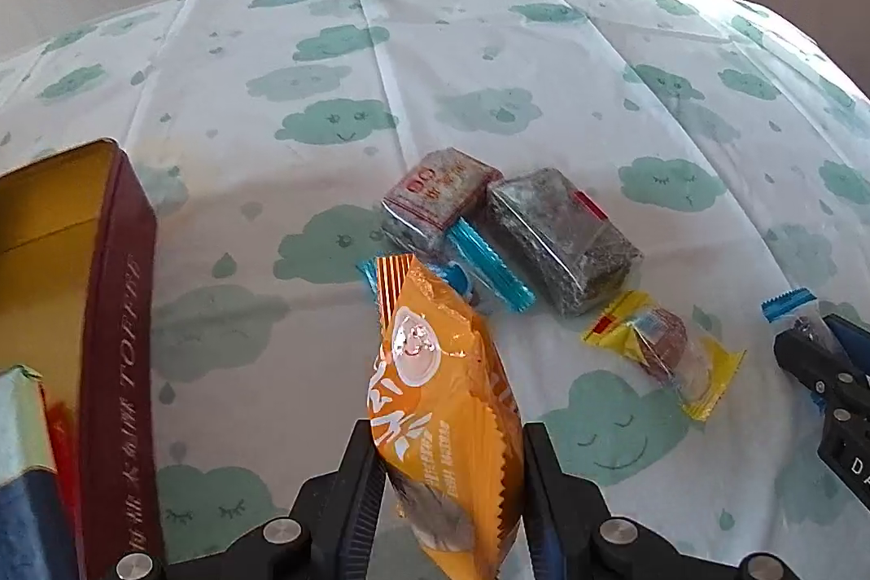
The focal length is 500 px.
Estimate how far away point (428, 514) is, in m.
0.102
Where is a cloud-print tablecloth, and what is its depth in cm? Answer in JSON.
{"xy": [456, 66], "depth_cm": 30.3}
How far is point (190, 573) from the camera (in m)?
0.066
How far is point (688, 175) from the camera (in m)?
0.262
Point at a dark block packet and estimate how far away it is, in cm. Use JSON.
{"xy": [561, 245], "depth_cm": 19.0}
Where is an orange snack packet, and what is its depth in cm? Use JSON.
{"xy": [443, 408], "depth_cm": 9.5}
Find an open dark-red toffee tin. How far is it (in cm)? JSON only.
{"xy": [118, 327], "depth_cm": 15.3}
